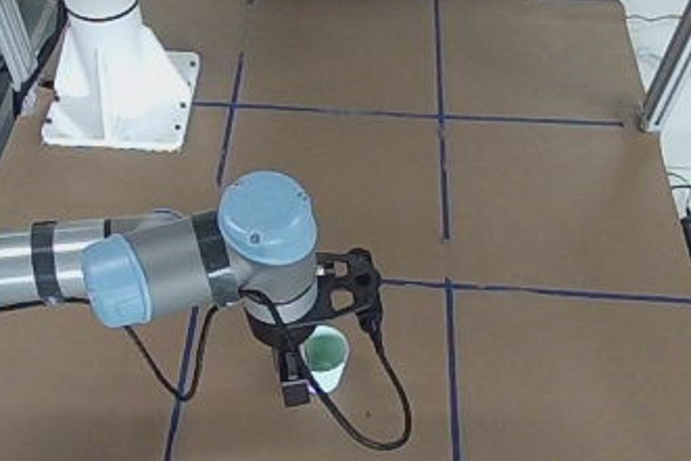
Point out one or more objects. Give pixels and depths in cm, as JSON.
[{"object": "white pedestal column with base", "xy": [120, 86], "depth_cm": 138.3}]
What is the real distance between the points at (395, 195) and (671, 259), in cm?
46.7
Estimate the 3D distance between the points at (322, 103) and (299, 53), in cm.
15.7
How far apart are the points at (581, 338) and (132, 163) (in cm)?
82.4
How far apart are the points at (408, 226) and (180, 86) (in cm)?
52.1
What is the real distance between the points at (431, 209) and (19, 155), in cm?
74.6
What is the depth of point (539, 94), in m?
1.504
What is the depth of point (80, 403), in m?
1.118
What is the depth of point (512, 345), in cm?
117.7
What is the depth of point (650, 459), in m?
1.066
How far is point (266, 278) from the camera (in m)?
0.641
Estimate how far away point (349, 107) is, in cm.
148.6
